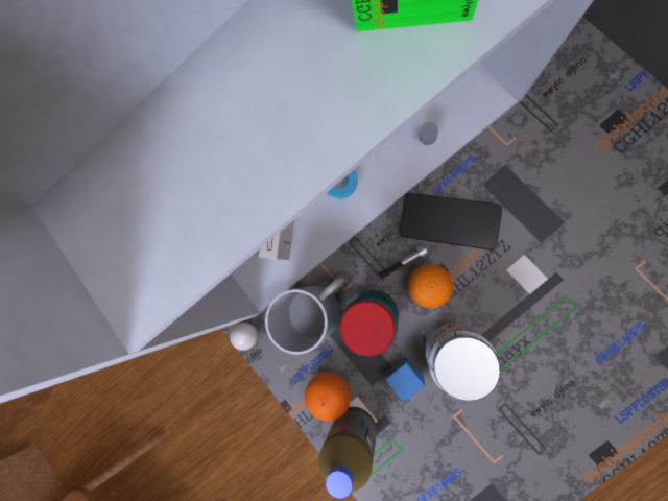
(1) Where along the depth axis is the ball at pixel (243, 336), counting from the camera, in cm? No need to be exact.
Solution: 57cm.
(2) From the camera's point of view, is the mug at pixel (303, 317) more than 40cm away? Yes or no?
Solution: Yes.
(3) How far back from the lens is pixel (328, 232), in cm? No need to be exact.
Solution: 58cm.
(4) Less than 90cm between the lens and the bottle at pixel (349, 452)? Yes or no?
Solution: Yes.
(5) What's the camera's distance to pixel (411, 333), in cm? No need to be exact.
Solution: 56cm.
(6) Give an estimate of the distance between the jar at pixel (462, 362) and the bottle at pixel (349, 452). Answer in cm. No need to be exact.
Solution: 18cm.
